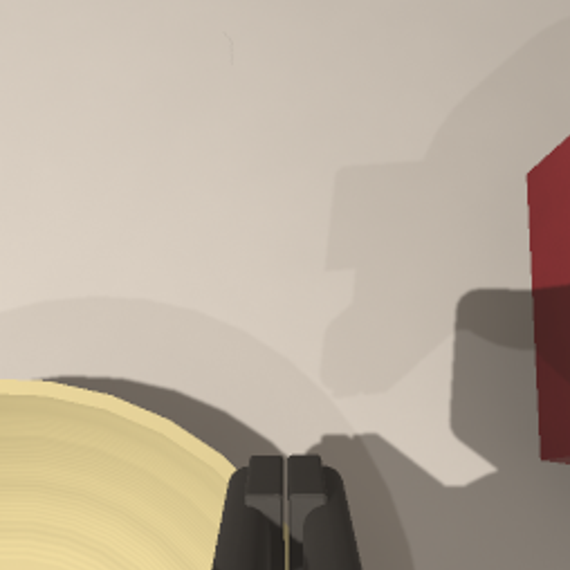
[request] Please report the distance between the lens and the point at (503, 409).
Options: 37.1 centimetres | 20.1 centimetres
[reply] 20.1 centimetres
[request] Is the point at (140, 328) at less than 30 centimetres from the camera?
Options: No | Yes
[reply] Yes
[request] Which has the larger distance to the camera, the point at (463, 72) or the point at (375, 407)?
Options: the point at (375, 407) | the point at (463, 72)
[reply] the point at (463, 72)
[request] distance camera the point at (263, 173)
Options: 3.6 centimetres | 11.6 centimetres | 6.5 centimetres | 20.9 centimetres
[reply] 20.9 centimetres
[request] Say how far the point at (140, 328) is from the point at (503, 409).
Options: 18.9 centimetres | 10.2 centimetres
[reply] 10.2 centimetres
